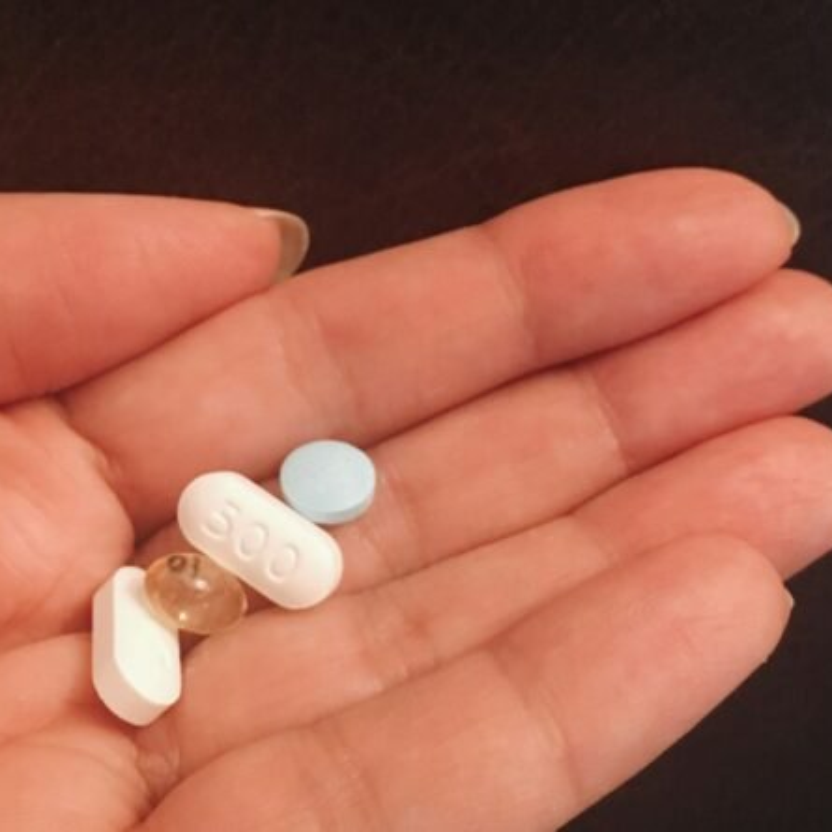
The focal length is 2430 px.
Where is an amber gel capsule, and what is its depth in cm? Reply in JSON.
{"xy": [195, 593], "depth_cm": 23.9}
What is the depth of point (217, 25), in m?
0.274
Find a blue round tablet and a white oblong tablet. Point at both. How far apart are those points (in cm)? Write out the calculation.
Blue round tablet: pixel (328, 481), depth: about 24.6 cm
White oblong tablet: pixel (260, 539), depth: about 24.0 cm
Gap across the image: about 0.9 cm
Depth gap = 24.6 - 24.0 = 0.6 cm
Straight-line distance = sqrt(gap across the image^2 + depth gap^2) = sqrt(0.9^2 + 0.6^2) = 1.1 cm
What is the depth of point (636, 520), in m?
0.238
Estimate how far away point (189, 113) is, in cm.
27.5
